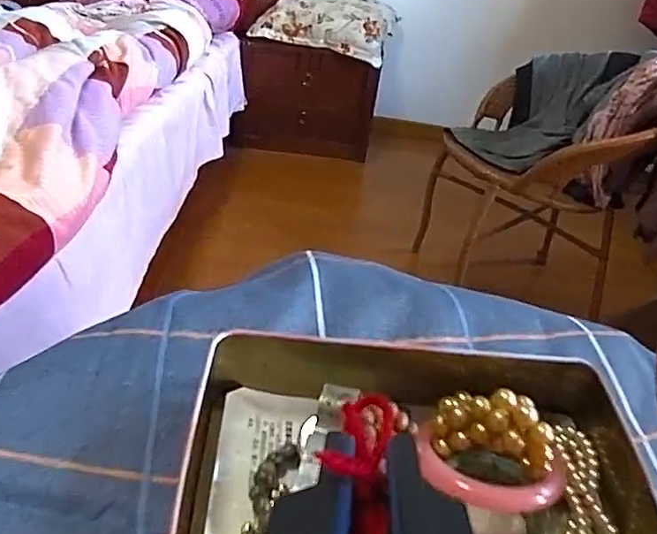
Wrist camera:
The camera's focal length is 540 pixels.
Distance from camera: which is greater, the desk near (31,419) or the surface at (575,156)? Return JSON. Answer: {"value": "surface at (575,156)"}
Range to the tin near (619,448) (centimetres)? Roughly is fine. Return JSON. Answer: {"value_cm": 22}
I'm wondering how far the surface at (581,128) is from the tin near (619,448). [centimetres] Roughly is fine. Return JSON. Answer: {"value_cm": 112}
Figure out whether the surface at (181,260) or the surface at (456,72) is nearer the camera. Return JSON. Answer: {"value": "surface at (181,260)"}
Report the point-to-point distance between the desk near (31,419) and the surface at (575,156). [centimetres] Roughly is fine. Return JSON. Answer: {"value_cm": 102}
